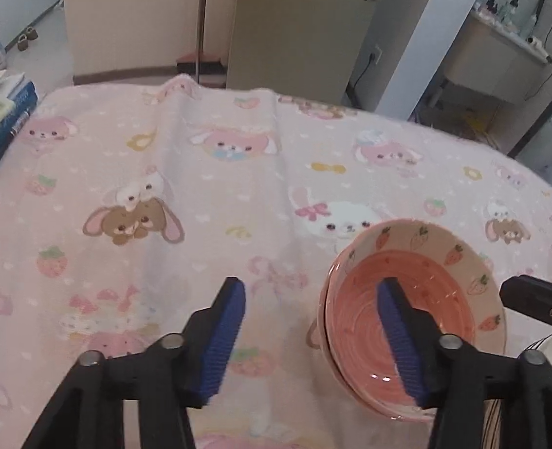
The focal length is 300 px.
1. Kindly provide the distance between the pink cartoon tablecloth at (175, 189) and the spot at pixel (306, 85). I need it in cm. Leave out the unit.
109.4
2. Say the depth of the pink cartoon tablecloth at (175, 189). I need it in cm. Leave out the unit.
24.1
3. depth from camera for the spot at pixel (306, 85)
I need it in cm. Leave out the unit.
116.1
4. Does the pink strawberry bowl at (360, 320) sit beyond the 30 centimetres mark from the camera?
no
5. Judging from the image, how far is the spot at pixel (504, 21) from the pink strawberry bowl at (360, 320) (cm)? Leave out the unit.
220.3
